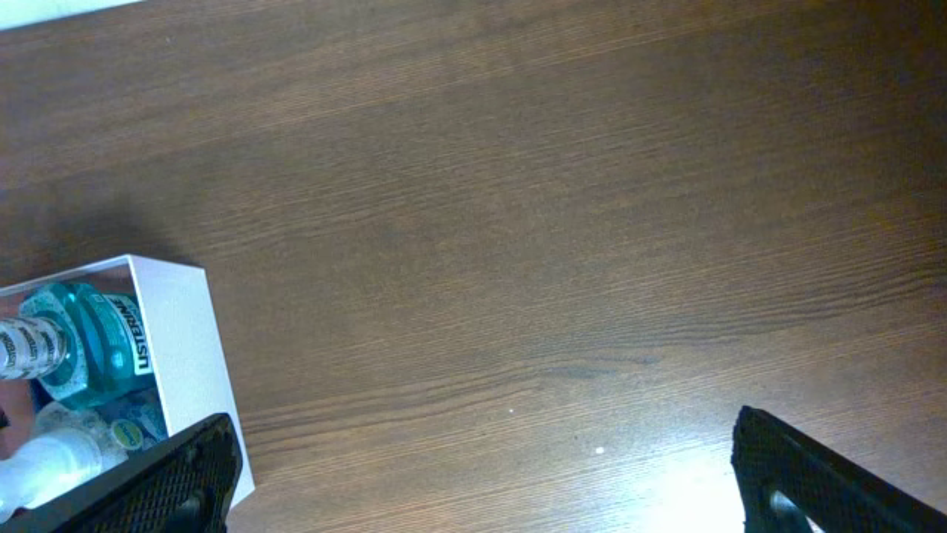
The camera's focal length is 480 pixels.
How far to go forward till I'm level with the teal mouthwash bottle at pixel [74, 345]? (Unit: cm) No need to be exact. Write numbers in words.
Sixteen centimetres
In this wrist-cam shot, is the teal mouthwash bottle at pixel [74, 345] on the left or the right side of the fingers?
Left
